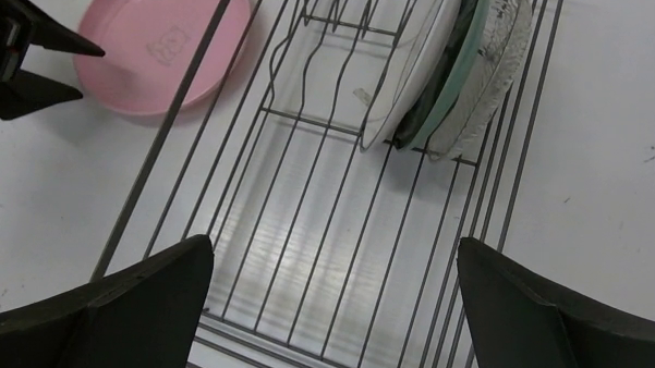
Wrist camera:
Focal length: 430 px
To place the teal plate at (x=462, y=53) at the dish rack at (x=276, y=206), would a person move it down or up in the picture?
Down
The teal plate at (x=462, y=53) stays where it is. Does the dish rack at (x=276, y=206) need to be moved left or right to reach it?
Right
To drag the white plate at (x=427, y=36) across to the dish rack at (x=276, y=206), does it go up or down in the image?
Down
